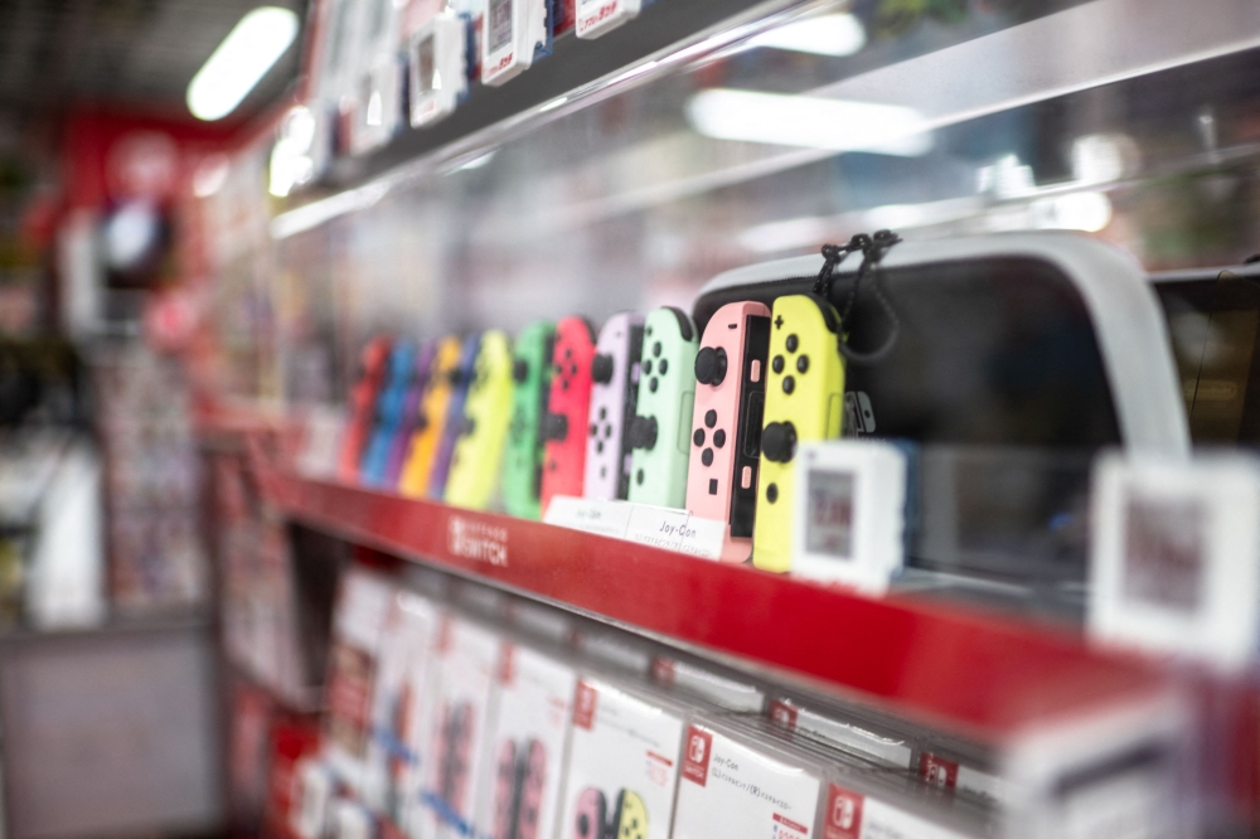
Determine whether point <1169, 504> is located at a distance greater than 90 cm from the camera. Return a boolean.
false
what depth is the pink joy-con @ <730, 422> at
Reply in plain English.
The pink joy-con @ <730, 422> sits 60.2 cm from the camera.
What distance is the joy-con controller @ <795, 413> from the camera at? Reply in plain English.
From the lens, the joy-con controller @ <795, 413> is about 57.2 cm away.
Pick the farther one: the display shelf @ <754, 611> or the product box @ <401, 702>. Reply in plain English.
Of the display shelf @ <754, 611> and the product box @ <401, 702>, the more distant from the viewpoint is the product box.
The product box @ <401, 702> to the pink joy-con @ <730, 422>, how far? Reply in plain English.
The Euclidean distance from the product box @ <401, 702> to the pink joy-con @ <730, 422> measures 40.2 cm.
Please tell me the depth of point <1104, 91> as seen from the camera. Reply in plain English.
Point <1104, 91> is at a depth of 72.1 cm.
Please tell me the depth of point <756, 707> as seen from the camera. Reply in plain English.
The camera sees point <756, 707> at a depth of 67.1 cm.
Estimate the real-world distance between the display shelf @ <754, 611> and the joy-con controller @ <795, 413>. Reply in plain English.
Between the display shelf @ <754, 611> and the joy-con controller @ <795, 413>, the distance is 8.8 cm.
